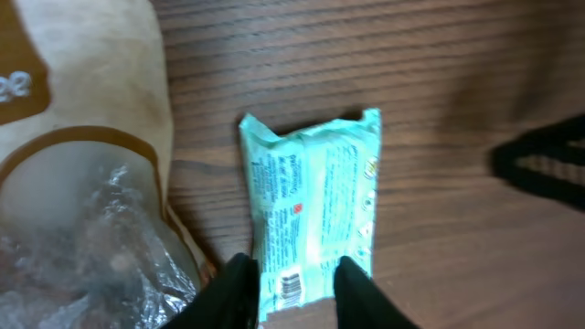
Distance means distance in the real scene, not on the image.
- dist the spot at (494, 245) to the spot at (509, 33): 0.167 m
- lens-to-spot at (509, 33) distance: 0.194 m
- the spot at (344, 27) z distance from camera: 0.162 m
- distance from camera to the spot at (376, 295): 0.067 m
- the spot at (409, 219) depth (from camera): 0.214 m
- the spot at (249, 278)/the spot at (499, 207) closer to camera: the spot at (249, 278)
